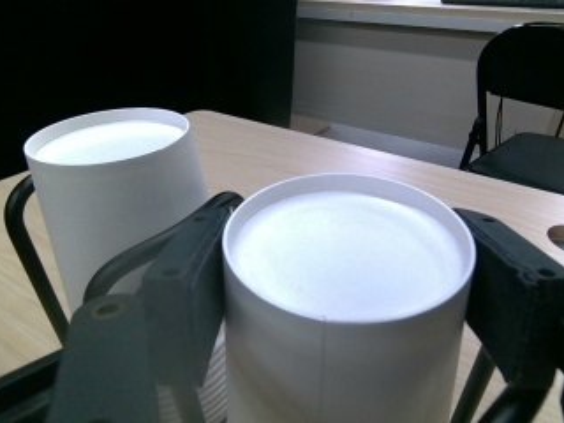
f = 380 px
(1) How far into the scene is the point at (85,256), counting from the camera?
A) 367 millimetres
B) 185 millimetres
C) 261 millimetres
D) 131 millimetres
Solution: D) 131 millimetres
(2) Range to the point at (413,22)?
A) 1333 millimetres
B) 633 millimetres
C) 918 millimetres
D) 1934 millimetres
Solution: A) 1333 millimetres
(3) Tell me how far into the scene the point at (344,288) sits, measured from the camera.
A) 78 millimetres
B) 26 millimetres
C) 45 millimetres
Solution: A) 78 millimetres
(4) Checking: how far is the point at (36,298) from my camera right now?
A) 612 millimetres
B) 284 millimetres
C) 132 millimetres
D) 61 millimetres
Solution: B) 284 millimetres
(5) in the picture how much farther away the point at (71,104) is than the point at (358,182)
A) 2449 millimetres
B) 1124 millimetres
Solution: B) 1124 millimetres
